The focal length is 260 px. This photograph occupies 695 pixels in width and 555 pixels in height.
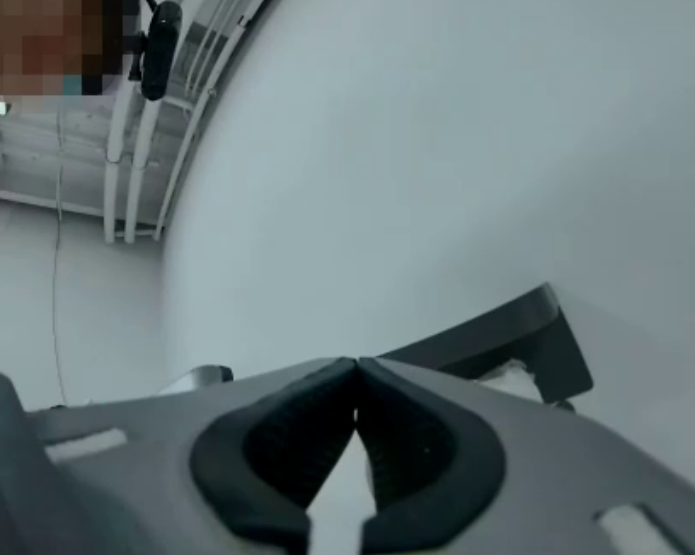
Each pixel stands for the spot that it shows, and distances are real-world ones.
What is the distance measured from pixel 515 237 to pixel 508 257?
0.021 metres

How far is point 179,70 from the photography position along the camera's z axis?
106.9cm

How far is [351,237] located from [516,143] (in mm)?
248

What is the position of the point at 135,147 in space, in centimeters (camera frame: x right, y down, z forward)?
(-145.6, -81.6, 132.1)

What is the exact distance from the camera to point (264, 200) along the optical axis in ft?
1.954

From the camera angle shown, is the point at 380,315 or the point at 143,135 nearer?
the point at 380,315

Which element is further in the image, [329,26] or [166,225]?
[166,225]

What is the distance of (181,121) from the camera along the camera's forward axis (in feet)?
5.319

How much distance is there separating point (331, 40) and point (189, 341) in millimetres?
1287

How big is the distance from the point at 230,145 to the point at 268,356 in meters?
0.819

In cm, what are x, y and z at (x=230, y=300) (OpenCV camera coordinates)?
(-33.8, 7.3, 72.5)

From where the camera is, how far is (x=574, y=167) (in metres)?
0.171

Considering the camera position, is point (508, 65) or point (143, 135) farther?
point (143, 135)

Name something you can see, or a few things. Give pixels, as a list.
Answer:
- holder (493,341)

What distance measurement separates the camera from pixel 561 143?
176 mm

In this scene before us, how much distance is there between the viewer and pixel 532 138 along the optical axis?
0.642 ft

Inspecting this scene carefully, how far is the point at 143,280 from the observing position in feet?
6.723

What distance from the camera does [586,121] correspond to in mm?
155
